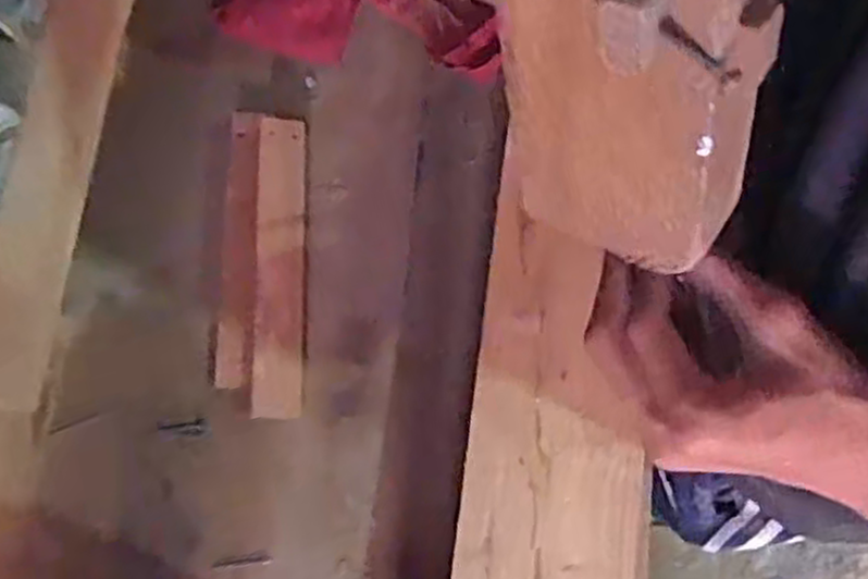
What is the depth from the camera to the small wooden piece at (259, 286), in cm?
66.3
